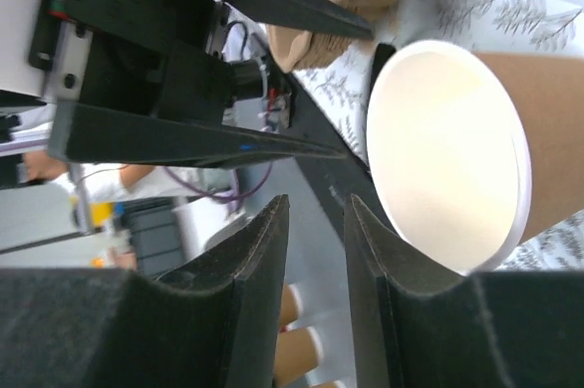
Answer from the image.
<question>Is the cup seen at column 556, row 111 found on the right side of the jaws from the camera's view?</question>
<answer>yes</answer>
